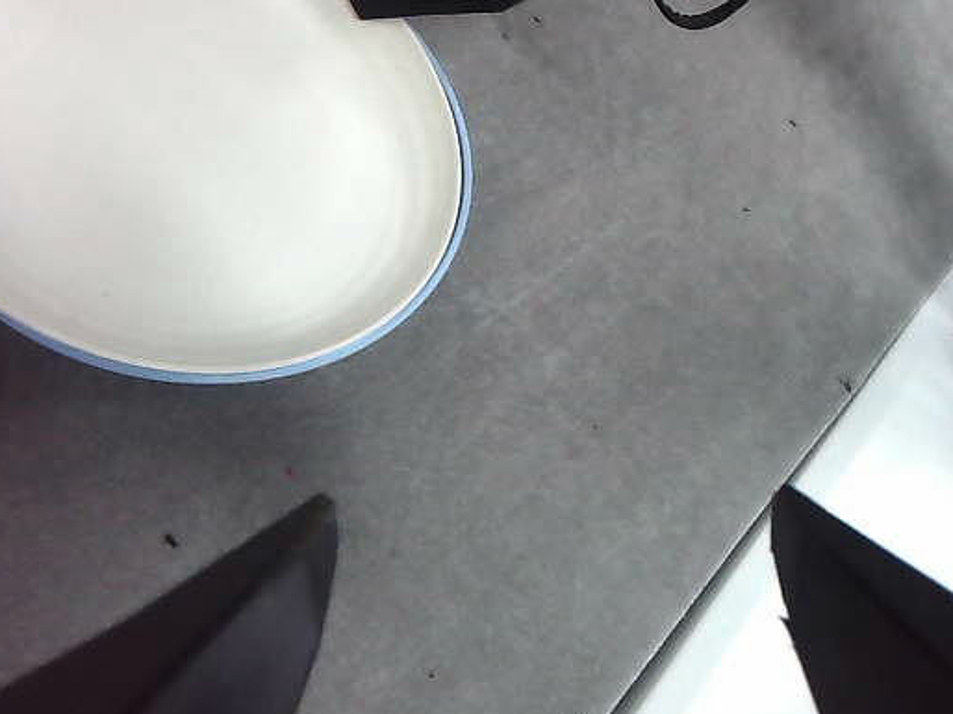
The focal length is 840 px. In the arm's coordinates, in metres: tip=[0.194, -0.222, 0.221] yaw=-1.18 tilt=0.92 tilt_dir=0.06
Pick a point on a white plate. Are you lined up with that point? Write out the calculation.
White plate: at (193, 127)
Going straight down, the gripper lands at: (336, 664)
Gap right in the picture ≈ -0.078 m
Gap up in the picture ≈ 0.173 m
Picture right, in the arm's axes = (cos(yaw), sin(yaw)) = (cos(-1.18), sin(-1.18)) = (0.381, -0.925)
Picture up, in the arm's axes = (-sin(yaw), cos(yaw)) = (0.925, 0.381)
Move = gap right · picture right + gap up · picture up = -0.078 · (0.381, -0.925) + 0.173 · (0.925, 0.381) = (0.130, 0.138) m
Target = tip + move = (0.194, -0.222) + (0.130, 0.138) = (0.324, -0.084) m
Distance to move = √(0.130² + 0.138²) = 0.190 m
Lined up (within 0.02 m)? 0.190 ≥ 0.02, so no
